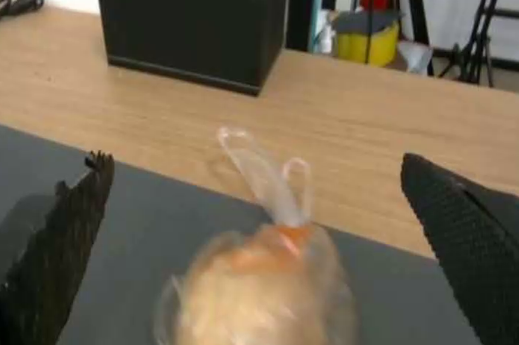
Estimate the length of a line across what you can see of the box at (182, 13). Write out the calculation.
Real size ≈ 21.4 cm
Endpoints: (99, 5), (285, 25)
Size in pixels = sqrt((285 - 99)^2 + (25 - 5)^2) = 187 px
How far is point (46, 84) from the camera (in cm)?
38.0
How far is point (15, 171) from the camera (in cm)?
28.5
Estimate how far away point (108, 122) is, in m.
0.33
